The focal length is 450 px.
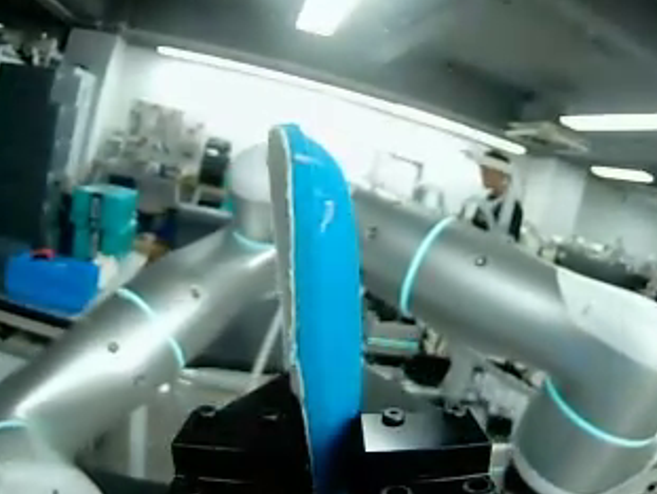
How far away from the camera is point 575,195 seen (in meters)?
5.221

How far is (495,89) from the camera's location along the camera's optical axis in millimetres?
4963

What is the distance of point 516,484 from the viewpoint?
70.17 inches

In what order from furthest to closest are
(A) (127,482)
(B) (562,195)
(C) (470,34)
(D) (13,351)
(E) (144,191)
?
(B) (562,195) → (E) (144,191) → (C) (470,34) → (D) (13,351) → (A) (127,482)

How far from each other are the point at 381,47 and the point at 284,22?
4.211ft

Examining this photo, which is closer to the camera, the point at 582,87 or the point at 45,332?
the point at 45,332

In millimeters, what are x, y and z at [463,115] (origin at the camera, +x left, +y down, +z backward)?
(-1609, -1545, -4964)

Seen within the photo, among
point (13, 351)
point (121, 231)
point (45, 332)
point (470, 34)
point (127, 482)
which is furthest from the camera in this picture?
point (470, 34)

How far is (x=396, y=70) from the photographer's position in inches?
188.76

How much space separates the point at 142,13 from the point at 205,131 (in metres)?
1.641

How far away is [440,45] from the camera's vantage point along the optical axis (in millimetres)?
4162

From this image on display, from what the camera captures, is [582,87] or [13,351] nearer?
[13,351]

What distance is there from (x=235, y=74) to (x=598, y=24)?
3.844m

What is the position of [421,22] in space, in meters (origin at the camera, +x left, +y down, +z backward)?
(-0.744, -1.772, -3.171)

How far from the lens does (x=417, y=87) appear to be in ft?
15.925

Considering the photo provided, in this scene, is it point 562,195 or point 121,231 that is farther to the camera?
point 562,195

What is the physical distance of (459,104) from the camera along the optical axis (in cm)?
494.0

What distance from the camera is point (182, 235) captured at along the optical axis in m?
2.194

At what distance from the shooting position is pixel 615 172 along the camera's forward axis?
499.8 centimetres

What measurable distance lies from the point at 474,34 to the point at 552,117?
5.496 feet

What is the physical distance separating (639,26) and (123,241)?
3.688 meters

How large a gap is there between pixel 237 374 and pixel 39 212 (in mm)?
1147

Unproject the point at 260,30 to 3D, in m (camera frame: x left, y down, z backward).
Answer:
(0.762, -2.406, -4.537)
